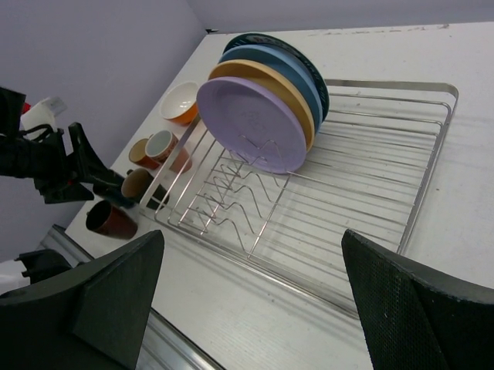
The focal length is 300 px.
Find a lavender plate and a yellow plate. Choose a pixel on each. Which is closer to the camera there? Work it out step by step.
Lavender plate: pixel (245, 117), depth: about 48.5 cm
Yellow plate: pixel (265, 76), depth: about 40.4 cm
Depths: 40.4 < 48.5
Answer: yellow plate
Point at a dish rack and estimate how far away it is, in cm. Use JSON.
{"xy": [279, 225], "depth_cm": 50.0}
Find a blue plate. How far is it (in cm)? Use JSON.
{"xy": [263, 54], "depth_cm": 41.6}
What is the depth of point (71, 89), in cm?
72.6
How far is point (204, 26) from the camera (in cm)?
96.4
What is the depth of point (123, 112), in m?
0.842
